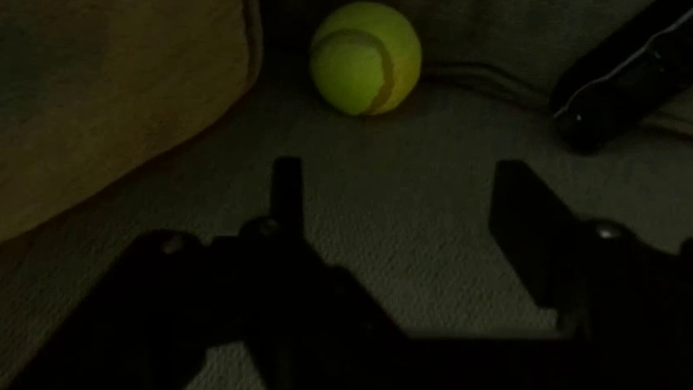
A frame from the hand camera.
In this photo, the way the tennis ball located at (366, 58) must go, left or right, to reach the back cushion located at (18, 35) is left.
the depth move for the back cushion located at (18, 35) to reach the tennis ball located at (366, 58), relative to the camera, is farther
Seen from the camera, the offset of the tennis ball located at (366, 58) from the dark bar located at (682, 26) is 15.9 cm left, 1.5 cm down and 1.4 cm forward.
